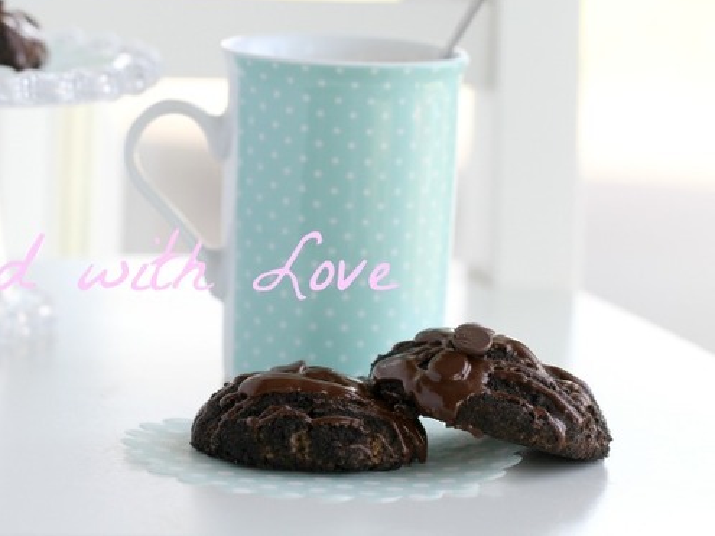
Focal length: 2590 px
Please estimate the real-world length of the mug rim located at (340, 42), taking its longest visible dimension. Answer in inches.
3.4
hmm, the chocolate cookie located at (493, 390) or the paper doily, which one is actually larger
paper doily
